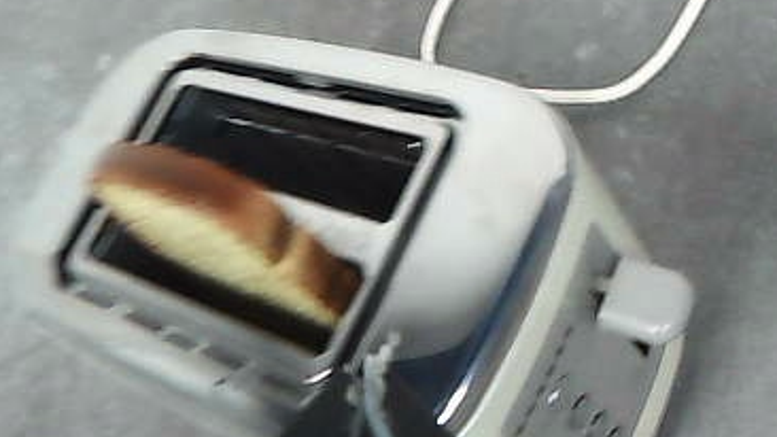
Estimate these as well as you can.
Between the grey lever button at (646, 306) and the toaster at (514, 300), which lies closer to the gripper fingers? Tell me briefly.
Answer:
It would be the toaster.
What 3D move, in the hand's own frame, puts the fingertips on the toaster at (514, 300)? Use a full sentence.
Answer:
Shift 4.3 cm to the right, 6.7 cm down and 15.9 cm forward.
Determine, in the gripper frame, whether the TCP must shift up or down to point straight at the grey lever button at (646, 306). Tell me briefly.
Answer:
Go down.
